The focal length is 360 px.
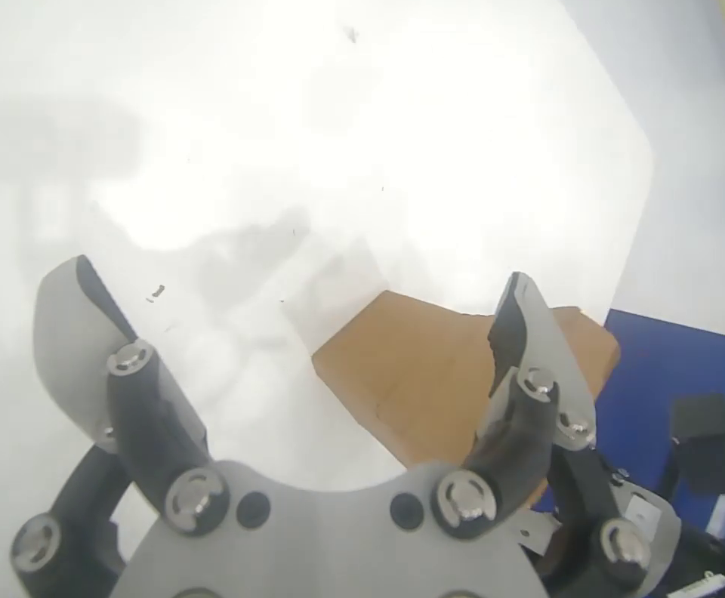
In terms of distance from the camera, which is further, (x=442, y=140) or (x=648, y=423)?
(x=648, y=423)

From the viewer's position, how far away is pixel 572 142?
0.383 metres

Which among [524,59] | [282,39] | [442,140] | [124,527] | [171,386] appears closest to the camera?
[171,386]

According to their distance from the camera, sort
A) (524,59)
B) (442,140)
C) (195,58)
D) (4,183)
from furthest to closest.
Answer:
(524,59)
(442,140)
(195,58)
(4,183)

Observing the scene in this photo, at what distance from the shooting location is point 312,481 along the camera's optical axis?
0.295m

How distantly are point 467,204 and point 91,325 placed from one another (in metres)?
0.299

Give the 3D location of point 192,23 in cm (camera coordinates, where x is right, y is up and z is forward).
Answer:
(-9.2, 15.0, 17.3)

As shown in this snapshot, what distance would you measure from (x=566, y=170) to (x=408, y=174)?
0.218 metres

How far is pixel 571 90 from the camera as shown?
366 mm

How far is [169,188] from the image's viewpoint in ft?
0.618

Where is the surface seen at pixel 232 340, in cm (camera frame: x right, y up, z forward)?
(-8.3, -2.7, 23.1)

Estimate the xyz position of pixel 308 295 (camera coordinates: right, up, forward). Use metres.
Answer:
(-0.038, 0.002, 0.253)

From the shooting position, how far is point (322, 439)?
0.289 metres

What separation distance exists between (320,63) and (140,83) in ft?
0.361

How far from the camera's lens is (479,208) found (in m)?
0.326

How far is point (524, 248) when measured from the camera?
37.3cm

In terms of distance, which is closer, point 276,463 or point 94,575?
point 94,575

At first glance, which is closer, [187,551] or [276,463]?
[187,551]

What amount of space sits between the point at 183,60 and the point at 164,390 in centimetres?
18.7

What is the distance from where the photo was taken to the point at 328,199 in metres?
0.243

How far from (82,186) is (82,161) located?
12 millimetres

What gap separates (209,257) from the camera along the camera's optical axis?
21.0 centimetres

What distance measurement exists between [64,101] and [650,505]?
0.444 metres
